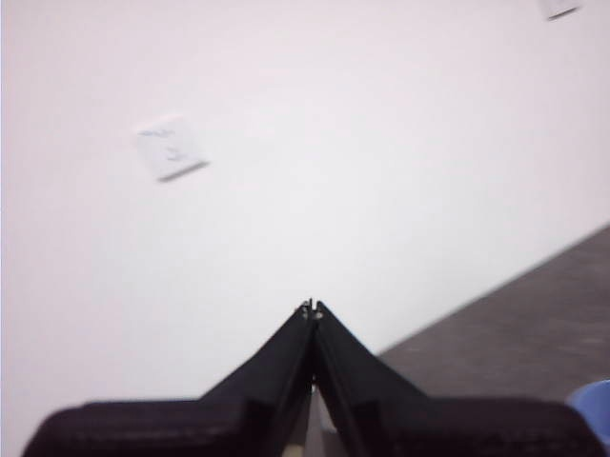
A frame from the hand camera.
Input: how far away is the spot at 538,259 from the camera in this shot
A. 0.943 m B. 0.622 m
Output: A.
Input: What's the depth of the spot at 427,78 in this frame?
A. 0.831 m B. 0.452 m
Output: A.
Input: Say the depth of the spot at 88,187.
A. 0.702 m B. 1.166 m C. 0.254 m D. 0.422 m
Output: A.
Input: If I'm looking through this camera, how far away is the spot at 237,351?
A. 1.218 m B. 0.792 m
Output: B.
Input: The spot at 549,293 is how far from the camera?
A. 0.802 m B. 1.555 m C. 0.413 m D. 3.017 m
Output: A.
